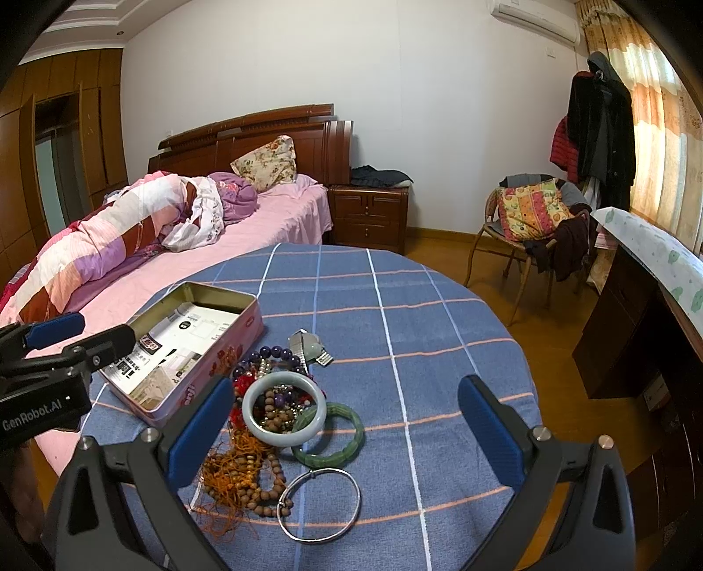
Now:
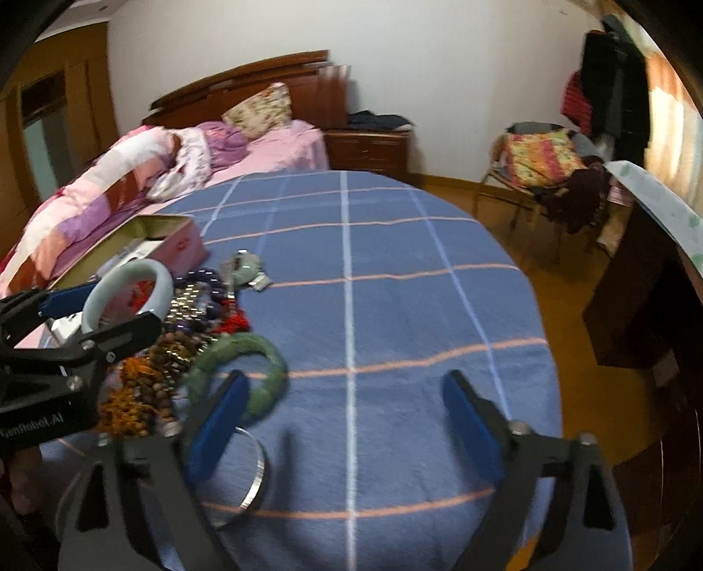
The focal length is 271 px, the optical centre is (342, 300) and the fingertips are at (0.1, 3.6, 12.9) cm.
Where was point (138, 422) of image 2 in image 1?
[252, 480]
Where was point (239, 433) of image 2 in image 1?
[335, 472]
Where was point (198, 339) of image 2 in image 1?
[289, 407]
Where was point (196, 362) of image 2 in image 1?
[293, 425]
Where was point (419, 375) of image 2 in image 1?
[450, 423]
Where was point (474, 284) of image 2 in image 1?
[482, 357]
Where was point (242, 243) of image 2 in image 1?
[296, 320]
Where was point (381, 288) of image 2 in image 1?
[417, 364]
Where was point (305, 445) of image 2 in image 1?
[383, 474]
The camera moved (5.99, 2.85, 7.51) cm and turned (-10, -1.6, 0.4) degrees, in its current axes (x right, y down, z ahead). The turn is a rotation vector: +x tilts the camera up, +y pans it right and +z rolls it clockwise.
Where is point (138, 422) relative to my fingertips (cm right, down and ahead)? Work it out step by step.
Same point in image 1: (252, 480)
Lens distortion: too large to triangulate
Depth ≈ 12.0 cm
Right of the camera ≈ -12.8 cm
Down from the camera ≈ 7.6 cm
From the fingertips = (right, down, depth) - fingertips = (-12.8, 7.6, 12.0) - (0.1, 3.6, 12.9) = (-12.9, 4.0, -0.9) cm
Would closing now pinch that exact spot? no
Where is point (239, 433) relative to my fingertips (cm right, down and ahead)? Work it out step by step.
Same point in image 1: (335, 472)
Lens distortion: too large to triangulate
Depth ≈ 13.4 cm
Right of the camera ≈ -5.9 cm
Down from the camera ≈ 7.6 cm
From the fingertips = (right, down, depth) - fingertips = (-5.9, 7.6, 13.4) - (0.1, 3.6, 12.9) = (-6.0, 4.0, 0.5) cm
Would closing now pinch that exact spot? no
